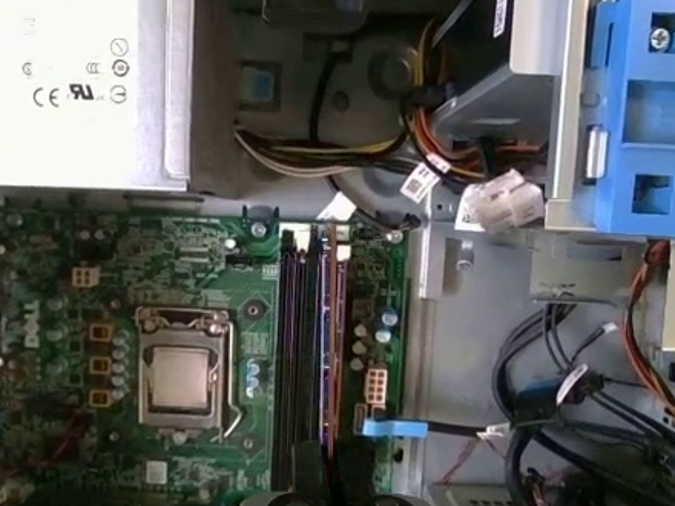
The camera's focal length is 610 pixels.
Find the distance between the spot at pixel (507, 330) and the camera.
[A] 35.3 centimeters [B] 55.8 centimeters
A
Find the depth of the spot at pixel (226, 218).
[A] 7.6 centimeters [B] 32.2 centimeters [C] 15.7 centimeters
B
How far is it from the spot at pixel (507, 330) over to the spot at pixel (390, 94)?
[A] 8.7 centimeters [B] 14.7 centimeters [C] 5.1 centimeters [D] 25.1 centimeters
B
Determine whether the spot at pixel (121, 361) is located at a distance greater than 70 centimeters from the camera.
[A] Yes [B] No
B
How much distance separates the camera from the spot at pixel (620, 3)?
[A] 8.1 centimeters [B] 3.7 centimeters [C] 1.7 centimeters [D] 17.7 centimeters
D
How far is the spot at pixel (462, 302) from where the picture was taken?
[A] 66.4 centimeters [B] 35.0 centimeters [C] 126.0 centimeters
B
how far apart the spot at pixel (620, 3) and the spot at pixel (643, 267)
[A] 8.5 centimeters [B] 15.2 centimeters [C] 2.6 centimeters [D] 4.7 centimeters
B
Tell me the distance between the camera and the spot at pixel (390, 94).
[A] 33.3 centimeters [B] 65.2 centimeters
A
